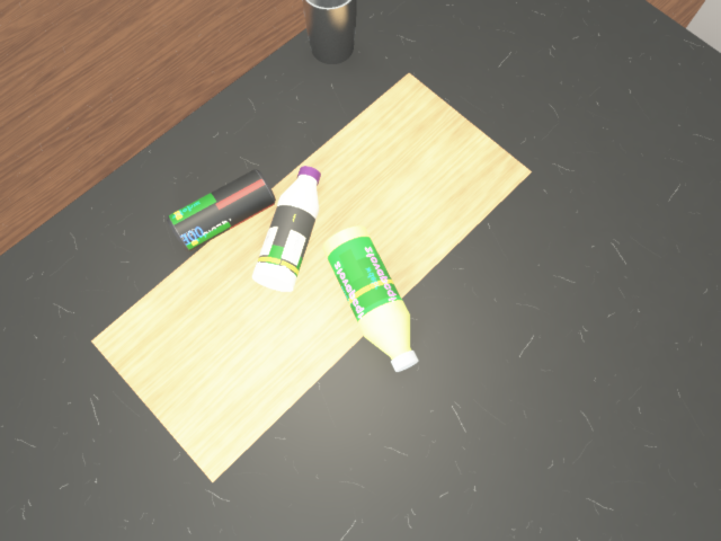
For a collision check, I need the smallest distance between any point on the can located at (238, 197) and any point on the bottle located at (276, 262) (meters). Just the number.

0.006

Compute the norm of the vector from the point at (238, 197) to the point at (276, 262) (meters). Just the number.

0.103

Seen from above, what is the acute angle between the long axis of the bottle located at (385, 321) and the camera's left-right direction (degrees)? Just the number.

65

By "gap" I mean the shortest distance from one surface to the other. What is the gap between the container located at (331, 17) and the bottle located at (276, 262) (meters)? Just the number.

0.194

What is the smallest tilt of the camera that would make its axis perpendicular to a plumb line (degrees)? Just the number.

70

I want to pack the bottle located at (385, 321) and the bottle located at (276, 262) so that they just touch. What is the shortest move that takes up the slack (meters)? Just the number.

0.021

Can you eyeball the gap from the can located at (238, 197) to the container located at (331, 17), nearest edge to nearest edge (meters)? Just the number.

0.214

